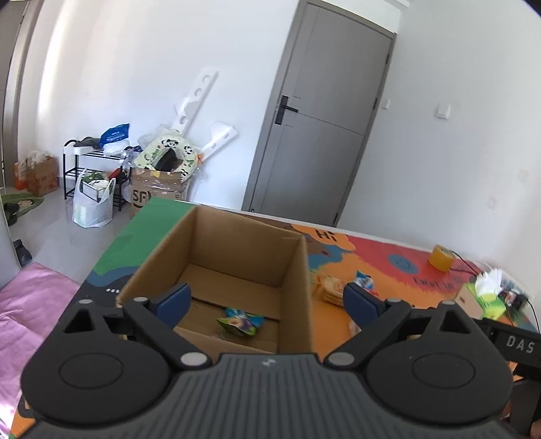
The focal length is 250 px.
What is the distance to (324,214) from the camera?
2.201 meters

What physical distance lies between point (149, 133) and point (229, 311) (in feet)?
5.149

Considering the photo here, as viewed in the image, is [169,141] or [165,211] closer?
[165,211]

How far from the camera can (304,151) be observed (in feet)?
6.329

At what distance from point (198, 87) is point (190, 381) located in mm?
1929

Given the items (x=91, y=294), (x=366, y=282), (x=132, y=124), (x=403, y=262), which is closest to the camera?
(x=91, y=294)

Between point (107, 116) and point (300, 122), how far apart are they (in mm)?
1587

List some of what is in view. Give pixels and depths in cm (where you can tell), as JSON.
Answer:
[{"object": "open cardboard box", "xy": [294, 270]}, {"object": "colourful table mat", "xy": [388, 280], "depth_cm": 49.3}, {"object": "grey door", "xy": [324, 128], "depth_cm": 185.8}]

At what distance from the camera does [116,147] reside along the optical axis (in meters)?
1.610

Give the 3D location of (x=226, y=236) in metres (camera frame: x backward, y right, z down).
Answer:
(-0.345, -0.057, 0.013)

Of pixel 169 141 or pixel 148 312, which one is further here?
pixel 169 141

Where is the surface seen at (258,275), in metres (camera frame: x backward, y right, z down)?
(-0.362, -0.013, 0.070)

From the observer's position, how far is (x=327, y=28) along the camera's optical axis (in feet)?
4.827

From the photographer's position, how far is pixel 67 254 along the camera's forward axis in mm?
1204

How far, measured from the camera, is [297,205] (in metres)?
2.141

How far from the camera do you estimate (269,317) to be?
30.8cm

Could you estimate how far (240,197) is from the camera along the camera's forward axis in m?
2.052

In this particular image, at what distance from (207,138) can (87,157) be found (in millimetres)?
1070
